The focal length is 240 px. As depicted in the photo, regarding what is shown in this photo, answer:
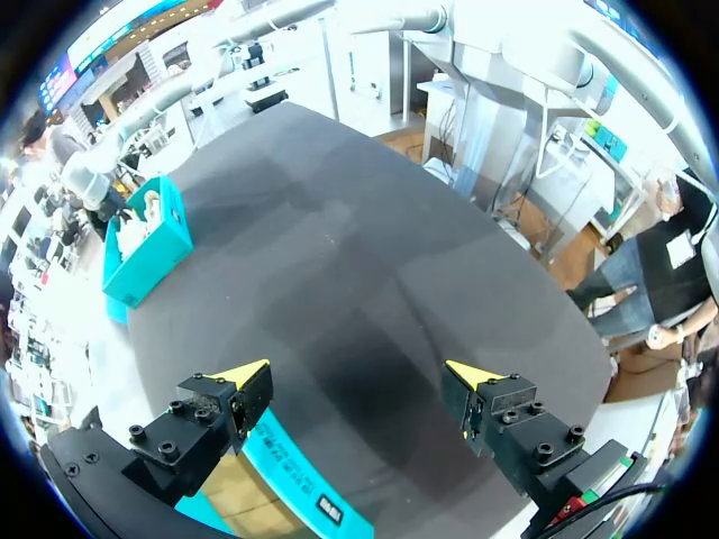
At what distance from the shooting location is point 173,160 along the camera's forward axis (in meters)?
2.199

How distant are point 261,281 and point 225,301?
0.098m

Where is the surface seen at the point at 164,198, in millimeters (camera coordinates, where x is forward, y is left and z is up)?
(486, 550, 219)

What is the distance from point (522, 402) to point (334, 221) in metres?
0.517

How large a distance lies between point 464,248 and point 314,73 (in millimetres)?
4516

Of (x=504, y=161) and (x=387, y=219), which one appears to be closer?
(x=387, y=219)

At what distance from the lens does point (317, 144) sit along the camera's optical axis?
2.286ft

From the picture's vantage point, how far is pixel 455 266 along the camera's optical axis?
0.463 metres

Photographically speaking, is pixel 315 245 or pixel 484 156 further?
pixel 484 156

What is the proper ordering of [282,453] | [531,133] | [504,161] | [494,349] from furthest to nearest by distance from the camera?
[504,161] > [531,133] > [494,349] > [282,453]

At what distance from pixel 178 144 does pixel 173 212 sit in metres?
3.482

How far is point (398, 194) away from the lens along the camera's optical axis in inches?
22.11

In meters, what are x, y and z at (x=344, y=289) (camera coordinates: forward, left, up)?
(0.460, 0.025, -0.028)

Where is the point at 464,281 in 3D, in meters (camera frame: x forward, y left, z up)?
(0.447, -0.217, -0.013)

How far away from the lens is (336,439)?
33.6cm

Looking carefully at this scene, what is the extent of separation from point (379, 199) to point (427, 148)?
1150 mm

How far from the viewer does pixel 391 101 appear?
1833 millimetres

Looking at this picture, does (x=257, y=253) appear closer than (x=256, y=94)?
Yes

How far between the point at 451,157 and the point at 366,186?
984 millimetres

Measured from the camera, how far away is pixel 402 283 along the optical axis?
0.456 meters

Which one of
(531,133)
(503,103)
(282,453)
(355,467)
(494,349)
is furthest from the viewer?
(531,133)

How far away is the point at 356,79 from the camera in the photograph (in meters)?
2.480

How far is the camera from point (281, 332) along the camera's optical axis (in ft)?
1.410
